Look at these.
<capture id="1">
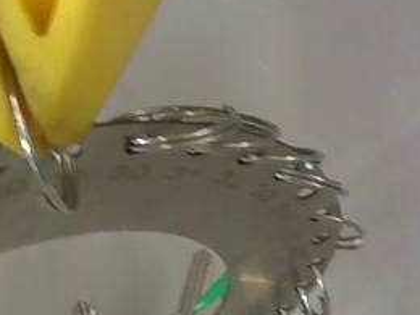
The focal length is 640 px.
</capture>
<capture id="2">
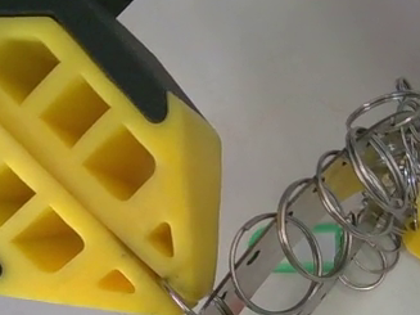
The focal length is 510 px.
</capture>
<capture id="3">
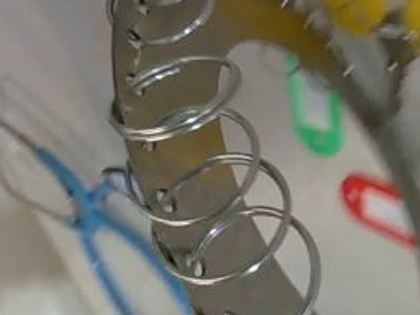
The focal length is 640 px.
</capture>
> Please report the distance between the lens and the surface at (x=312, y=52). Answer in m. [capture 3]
about 0.208 m
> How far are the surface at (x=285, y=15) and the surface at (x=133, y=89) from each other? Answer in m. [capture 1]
about 0.090 m
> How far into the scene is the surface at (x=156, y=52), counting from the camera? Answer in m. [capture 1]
about 0.285 m
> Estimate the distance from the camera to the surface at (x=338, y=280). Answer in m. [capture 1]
about 0.254 m
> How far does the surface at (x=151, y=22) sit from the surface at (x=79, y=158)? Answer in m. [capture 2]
about 0.241 m
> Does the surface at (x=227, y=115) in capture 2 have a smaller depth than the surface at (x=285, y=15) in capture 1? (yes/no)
yes
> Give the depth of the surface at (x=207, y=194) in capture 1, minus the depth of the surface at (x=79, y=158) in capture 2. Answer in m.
0.027 m
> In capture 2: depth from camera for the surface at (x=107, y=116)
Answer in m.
about 0.086 m
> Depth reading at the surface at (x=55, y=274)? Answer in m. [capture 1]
about 0.218 m
